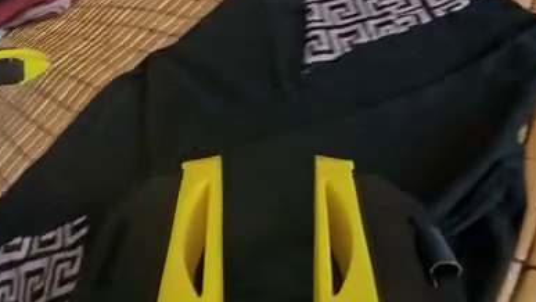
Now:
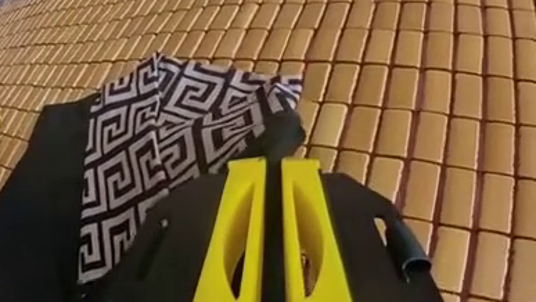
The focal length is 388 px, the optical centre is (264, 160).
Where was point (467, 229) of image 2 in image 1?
out of view
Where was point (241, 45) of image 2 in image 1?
out of view
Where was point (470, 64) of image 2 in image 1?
out of view
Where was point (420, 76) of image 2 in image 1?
out of view
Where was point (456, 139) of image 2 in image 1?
out of view
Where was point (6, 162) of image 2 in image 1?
out of view
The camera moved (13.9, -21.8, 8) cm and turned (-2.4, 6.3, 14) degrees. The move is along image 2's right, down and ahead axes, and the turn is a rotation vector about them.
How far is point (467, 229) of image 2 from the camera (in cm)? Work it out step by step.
Match in image 1: out of view, so can't triangulate
Estimated depth ≈ 21.2 cm
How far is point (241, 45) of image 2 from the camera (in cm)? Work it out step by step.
Match in image 1: out of view, so can't triangulate
Estimated depth ≈ 35.5 cm
